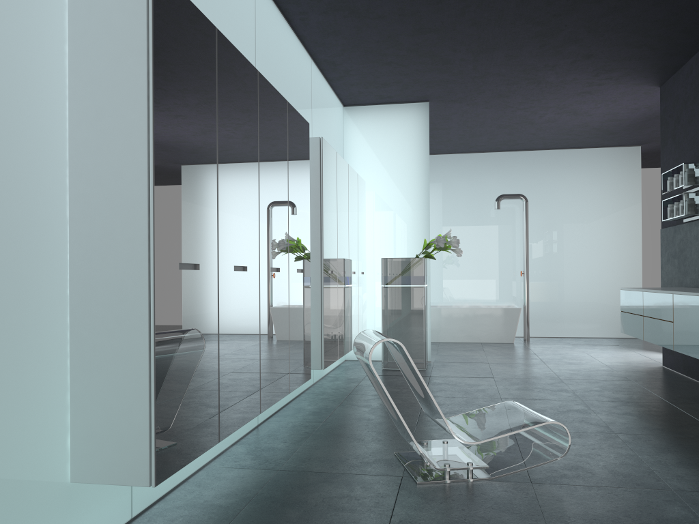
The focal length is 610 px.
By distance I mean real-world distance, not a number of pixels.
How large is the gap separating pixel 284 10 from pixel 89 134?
12.3 ft

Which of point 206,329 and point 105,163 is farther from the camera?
point 206,329

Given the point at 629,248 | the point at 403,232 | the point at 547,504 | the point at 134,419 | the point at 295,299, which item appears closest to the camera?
the point at 134,419

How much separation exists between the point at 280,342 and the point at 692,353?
356cm

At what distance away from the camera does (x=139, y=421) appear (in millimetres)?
2548

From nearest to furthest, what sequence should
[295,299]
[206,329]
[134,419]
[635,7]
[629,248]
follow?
[134,419] < [206,329] < [295,299] < [635,7] < [629,248]

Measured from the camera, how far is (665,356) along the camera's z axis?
26.5ft

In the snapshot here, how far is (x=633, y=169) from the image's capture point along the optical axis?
11878 millimetres

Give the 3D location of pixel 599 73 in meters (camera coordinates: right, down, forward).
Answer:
(3.15, -2.55, 7.63)

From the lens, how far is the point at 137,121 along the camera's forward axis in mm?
2552

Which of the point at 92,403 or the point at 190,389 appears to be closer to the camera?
the point at 92,403

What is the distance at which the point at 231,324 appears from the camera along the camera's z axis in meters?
3.40

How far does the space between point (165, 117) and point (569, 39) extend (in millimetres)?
5346

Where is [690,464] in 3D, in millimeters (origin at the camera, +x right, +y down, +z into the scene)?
(2214, 1233, 3930)

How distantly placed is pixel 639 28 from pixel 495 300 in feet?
22.3

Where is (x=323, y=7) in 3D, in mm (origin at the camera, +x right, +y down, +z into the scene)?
(-248, -2530, 5710)

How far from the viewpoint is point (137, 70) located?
2.55m

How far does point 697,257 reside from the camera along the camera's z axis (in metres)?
6.92

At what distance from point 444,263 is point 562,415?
7.31m

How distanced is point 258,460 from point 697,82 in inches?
254

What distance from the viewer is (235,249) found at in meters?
3.46

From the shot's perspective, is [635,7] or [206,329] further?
[635,7]

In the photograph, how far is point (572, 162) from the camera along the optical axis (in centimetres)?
1208
